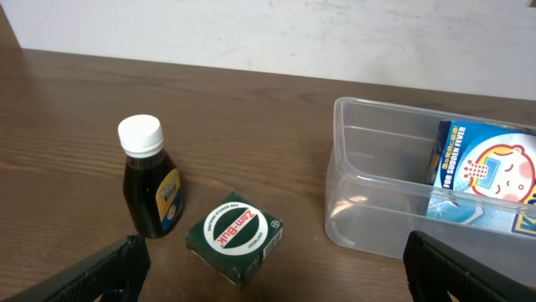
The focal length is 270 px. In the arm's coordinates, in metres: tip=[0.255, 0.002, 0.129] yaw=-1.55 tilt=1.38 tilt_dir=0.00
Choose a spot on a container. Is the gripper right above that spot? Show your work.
Container: at (378, 195)
Spot straight below the gripper: below the picture
Offset right in the picture ≈ 0.089 m
Offset up in the picture ≈ 0.085 m
Picture right, in the arm's axes = (cos(yaw), sin(yaw)) = (cos(-1.55), sin(-1.55)) = (0.021, -1.000)
Picture up, in the arm's axes = (-sin(yaw), cos(yaw)) = (1.000, 0.021)
Move = offset right * picture right + offset up * picture up = 0.089 * (0.021, -1.000) + 0.085 * (1.000, 0.021) = (0.087, -0.087) m
Target = tip + move = (0.255, 0.002) + (0.087, -0.087) = (0.342, -0.085) m
Distance to move = sqrt(0.087^2 + (-0.087)^2) = 0.123 m
Lined up (within 0.02 m)? 0.123 >= 0.02, so no
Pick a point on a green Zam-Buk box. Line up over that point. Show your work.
Green Zam-Buk box: at (233, 238)
Spot straight below the gripper: below the picture
Offset right in the picture ≈ -0.017 m
Offset up in the picture ≈ 0.083 m
Picture right, in the arm's axes = (cos(yaw), sin(yaw)) = (cos(-1.55), sin(-1.55)) = (0.021, -1.000)
Picture up, in the arm's axes = (-sin(yaw), cos(yaw)) = (1.000, 0.021)
Move = offset right * picture right + offset up * picture up = -0.017 * (0.021, -1.000) + 0.083 * (1.000, 0.021) = (0.083, 0.019) m
Target = tip + move = (0.255, 0.002) + (0.083, 0.019) = (0.338, 0.021) m
Distance to move = sqrt(0.083^2 + 0.019^2) = 0.085 m
Lined up to begin with (within 0.02 m)? 0.085 >= 0.02, so no
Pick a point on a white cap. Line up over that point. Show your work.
White cap: at (138, 129)
Spot straight below the gripper: below the picture
Offset right in the picture ≈ -0.093 m
Offset up in the picture ≈ 0.114 m
Picture right, in the arm's axes = (cos(yaw), sin(yaw)) = (cos(-1.55), sin(-1.55)) = (0.021, -1.000)
Picture up, in the arm's axes = (-sin(yaw), cos(yaw)) = (1.000, 0.021)
Move = offset right * picture right + offset up * picture up = -0.093 * (0.021, -1.000) + 0.114 * (1.000, 0.021) = (0.112, 0.095) m
Target = tip + move = (0.255, 0.002) + (0.112, 0.095) = (0.367, 0.097) m
Distance to move = sqrt(0.112^2 + 0.095^2) = 0.147 m
Lined up to begin with (within 0.02 m)? 0.147 >= 0.02, so no
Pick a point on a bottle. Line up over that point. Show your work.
Bottle: at (152, 181)
Spot straight below the gripper: below the picture
Offset right in the picture ≈ -0.085 m
Offset up in the picture ≈ 0.101 m
Picture right, in the arm's axes = (cos(yaw), sin(yaw)) = (cos(-1.55), sin(-1.55)) = (0.021, -1.000)
Picture up, in the arm's axes = (-sin(yaw), cos(yaw)) = (1.000, 0.021)
Move = offset right * picture right + offset up * picture up = -0.085 * (0.021, -1.000) + 0.101 * (1.000, 0.021) = (0.099, 0.087) m
Target = tip + move = (0.255, 0.002) + (0.099, 0.087) = (0.354, 0.089) m
Distance to move = sqrt(0.099^2 + 0.087^2) = 0.132 m
Lined up to begin with (within 0.02 m)? 0.132 >= 0.02, so no
